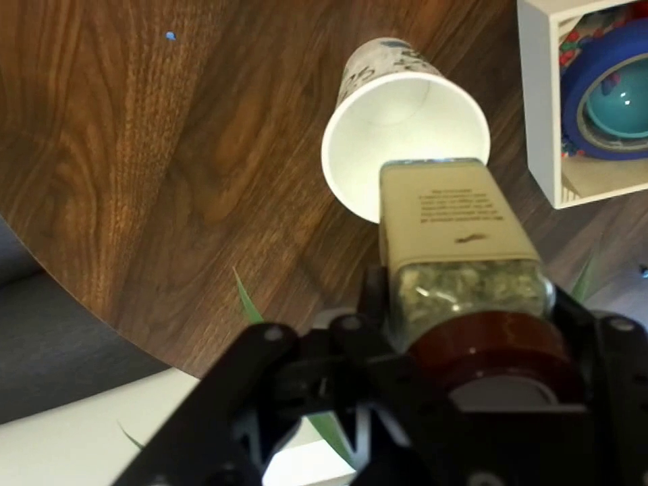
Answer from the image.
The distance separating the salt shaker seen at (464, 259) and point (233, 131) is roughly 274 mm.
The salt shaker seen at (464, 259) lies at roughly 132 mm from the camera.
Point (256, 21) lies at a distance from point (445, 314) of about 263 mm.
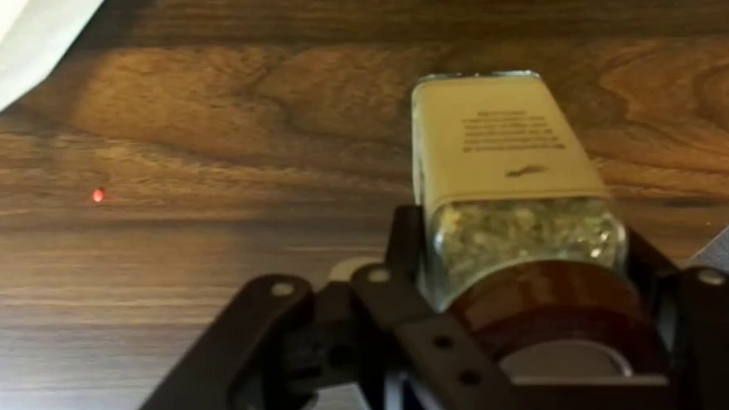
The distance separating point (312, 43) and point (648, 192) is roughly 131 mm.
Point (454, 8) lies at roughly 182 mm from the camera.
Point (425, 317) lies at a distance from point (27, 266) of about 206 mm.
